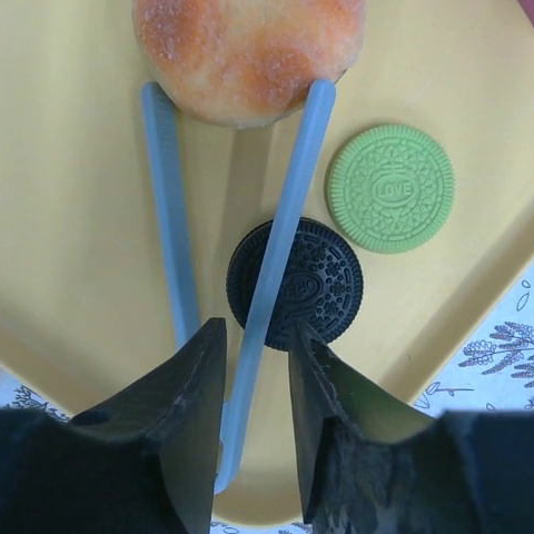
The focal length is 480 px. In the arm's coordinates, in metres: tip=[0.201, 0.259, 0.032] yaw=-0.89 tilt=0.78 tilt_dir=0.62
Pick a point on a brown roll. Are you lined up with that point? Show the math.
Brown roll: at (239, 52)
Spot straight below the gripper: (256, 329)
Offset right in the picture ≈ -0.005 m
Offset up in the picture ≈ 0.080 m
Picture right, in the arm's axes = (cos(yaw), sin(yaw)) = (cos(-0.89), sin(-0.89)) = (0.629, -0.777)
Picture up, in the arm's axes = (-sin(yaw), cos(yaw)) = (0.777, 0.629)
Move = offset right · picture right + offset up · picture up = -0.005 · (0.629, -0.777) + 0.080 · (0.777, 0.629) = (0.059, 0.054) m
Goal = tip + move = (0.201, 0.259) + (0.059, 0.054) = (0.260, 0.313) m
Distance to move = √(0.059² + 0.054²) = 0.080 m
Lined up (within 0.02 m)? 0.080 ≥ 0.02, so no
